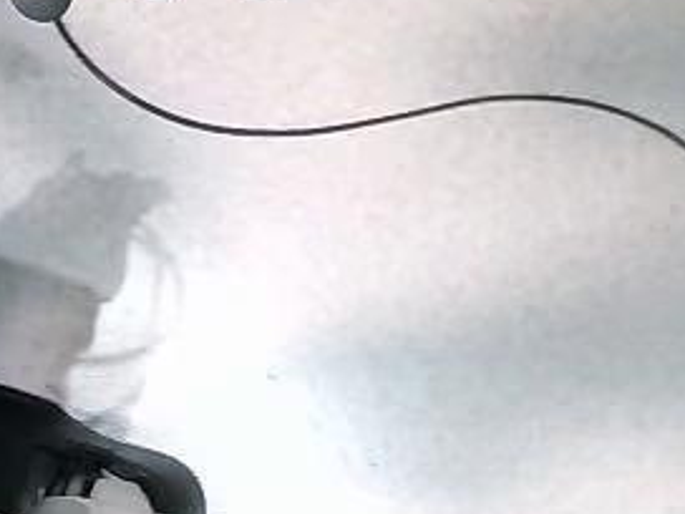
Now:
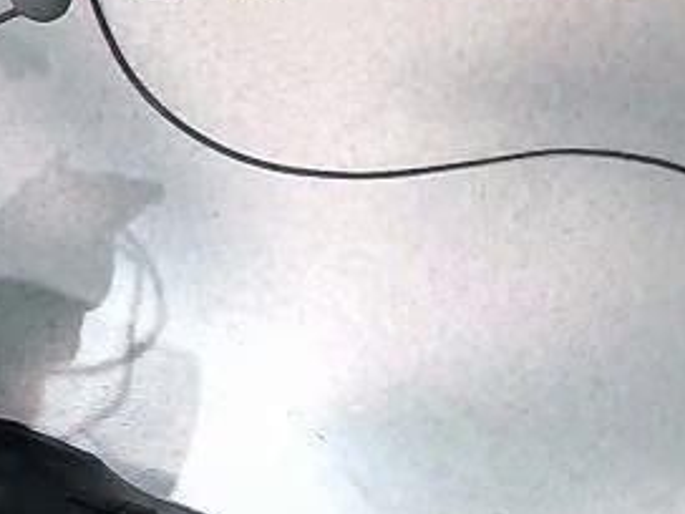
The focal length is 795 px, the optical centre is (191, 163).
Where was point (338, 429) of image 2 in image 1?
[287, 368]
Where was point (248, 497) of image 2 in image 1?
[207, 437]
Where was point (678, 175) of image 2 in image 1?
[608, 114]
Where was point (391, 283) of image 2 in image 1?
[333, 229]
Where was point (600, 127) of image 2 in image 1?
[528, 70]
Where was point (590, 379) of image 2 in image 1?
[524, 308]
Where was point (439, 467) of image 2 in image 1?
[383, 397]
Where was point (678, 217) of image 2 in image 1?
[604, 152]
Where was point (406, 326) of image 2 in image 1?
[348, 268]
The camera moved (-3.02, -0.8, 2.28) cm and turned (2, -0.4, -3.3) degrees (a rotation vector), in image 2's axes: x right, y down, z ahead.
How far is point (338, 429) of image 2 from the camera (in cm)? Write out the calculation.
In image 1: (287, 368)
Lens distortion: small
Corrected for the turn = (287, 368) rotated by (-2, 0.4, 3.3) degrees = (281, 403)
Disparity in x = 281 - 338 = -57 px
Pixels from centre = 281 - 191 = 90 px
Depth = (focal length * move right - pixels from centre * move ahead) / disparity = (795 * (-3.02) - 90 * 2.28) / (-57) = (-2400.9 - 205.2) / (-57) = -2606.1 / (-57) = 45.7 cm
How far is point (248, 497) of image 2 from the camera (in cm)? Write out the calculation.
In image 1: (207, 437)
Lens distortion: small
Corrected for the turn = (207, 437) rotated by (-2, 0.4, 3.3) degrees = (196, 469)
Disparity in x = 196 - 248 = -52 px
Pixels from centre = 196 - 191 = 5 px
Depth = (focal length * move right - pixels from centre * move ahead) / disparity = (795 * (-3.02) - 5 * 2.28) / (-52) = (-2400.9 - 11.4) / (-52) = -2412.3 / (-52) = 46.4 cm
